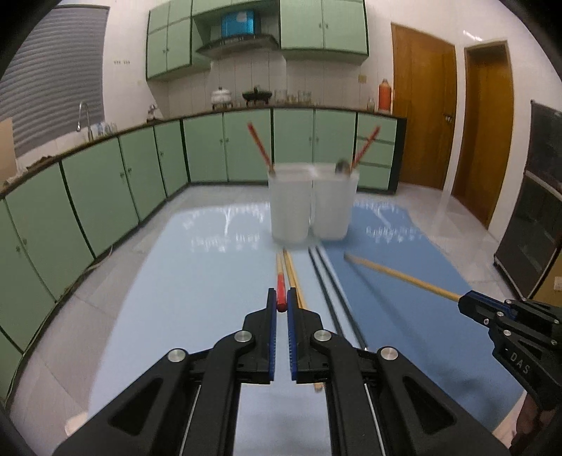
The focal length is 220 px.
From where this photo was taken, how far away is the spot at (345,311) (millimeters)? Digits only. 256
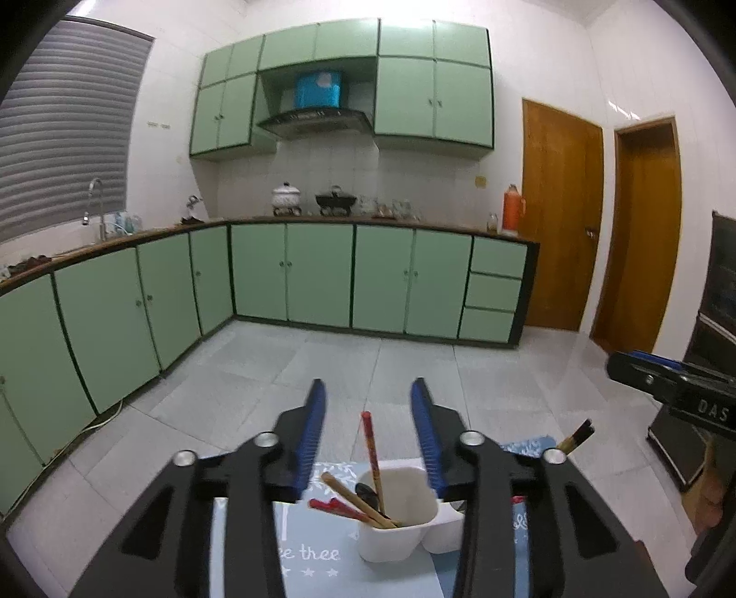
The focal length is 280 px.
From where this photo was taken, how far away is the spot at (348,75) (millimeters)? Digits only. 1631
